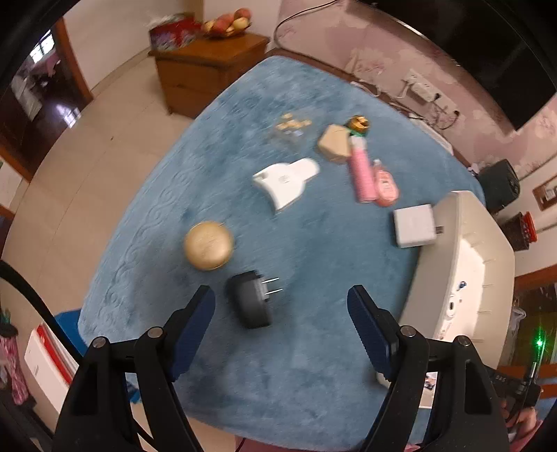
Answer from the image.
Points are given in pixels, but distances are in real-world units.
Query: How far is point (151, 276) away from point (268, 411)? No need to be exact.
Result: 0.21 m
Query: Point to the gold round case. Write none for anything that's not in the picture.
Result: (208, 245)
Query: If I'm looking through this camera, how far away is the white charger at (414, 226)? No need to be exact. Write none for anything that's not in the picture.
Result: 0.25 m
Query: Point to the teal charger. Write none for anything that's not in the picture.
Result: none
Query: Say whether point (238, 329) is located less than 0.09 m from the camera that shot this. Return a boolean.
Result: false
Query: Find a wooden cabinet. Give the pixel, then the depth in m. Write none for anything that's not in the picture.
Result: (209, 66), 0.66 m
